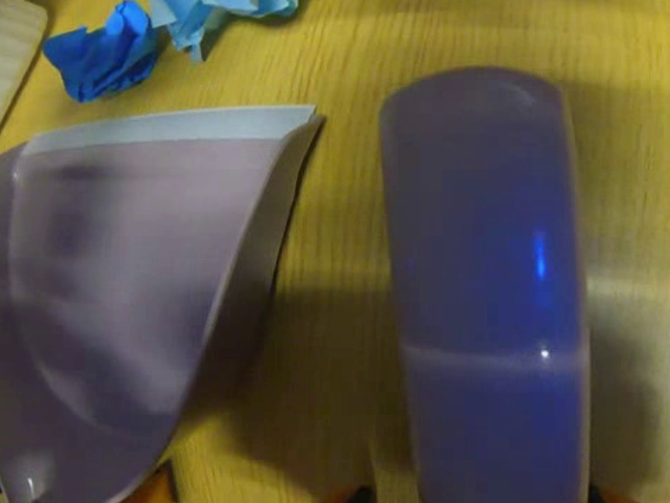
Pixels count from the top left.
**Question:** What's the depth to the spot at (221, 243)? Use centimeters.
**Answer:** Looks like 17 cm.

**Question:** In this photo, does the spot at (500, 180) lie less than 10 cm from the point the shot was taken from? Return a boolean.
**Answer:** True

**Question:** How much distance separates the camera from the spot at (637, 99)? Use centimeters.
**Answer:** It's roughly 11 cm from the lens.

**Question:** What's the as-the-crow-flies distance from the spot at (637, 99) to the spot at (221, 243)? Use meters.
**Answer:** Straight line: 0.16 m.

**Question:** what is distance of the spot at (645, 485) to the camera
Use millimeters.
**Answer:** Somewhere near 97 mm.

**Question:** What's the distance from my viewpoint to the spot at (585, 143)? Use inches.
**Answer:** Somewhere near 5 in.

